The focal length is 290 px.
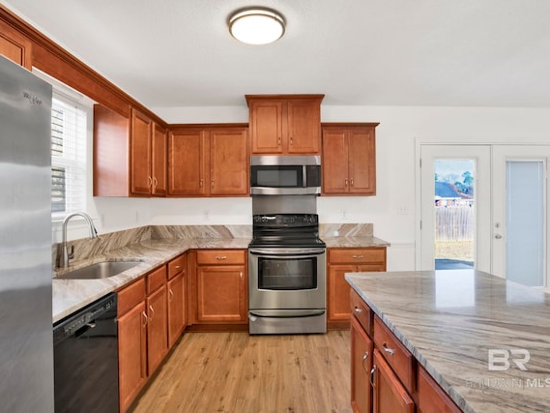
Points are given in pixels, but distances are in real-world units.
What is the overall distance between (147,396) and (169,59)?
2560 mm

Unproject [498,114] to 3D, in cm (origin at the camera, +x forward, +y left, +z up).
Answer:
(362, -277, 114)

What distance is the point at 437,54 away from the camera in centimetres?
235

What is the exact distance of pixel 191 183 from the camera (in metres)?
3.34

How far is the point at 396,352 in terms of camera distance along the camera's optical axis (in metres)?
1.05

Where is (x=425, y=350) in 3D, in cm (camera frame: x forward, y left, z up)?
(84, -43, -41)

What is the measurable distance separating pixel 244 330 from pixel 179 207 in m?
1.66

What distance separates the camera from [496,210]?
11.8 ft

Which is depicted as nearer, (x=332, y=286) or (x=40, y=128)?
(x=40, y=128)

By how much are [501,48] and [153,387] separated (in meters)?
3.67

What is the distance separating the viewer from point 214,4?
5.71 ft

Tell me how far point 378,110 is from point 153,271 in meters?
3.10

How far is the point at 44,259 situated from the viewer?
0.89 m

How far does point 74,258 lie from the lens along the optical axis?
2239 millimetres

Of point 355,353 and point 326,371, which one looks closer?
point 355,353

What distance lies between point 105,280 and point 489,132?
4.33m

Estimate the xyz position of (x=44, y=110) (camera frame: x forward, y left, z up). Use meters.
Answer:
(0.91, 0.71, 0.30)

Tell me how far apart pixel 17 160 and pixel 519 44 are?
3141 mm

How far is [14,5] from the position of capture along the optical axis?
1.76 metres

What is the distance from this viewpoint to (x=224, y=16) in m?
1.86

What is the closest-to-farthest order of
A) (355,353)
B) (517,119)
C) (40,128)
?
1. (40,128)
2. (355,353)
3. (517,119)

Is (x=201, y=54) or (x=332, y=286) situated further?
(x=332, y=286)

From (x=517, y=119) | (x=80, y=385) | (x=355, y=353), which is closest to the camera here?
(x=80, y=385)
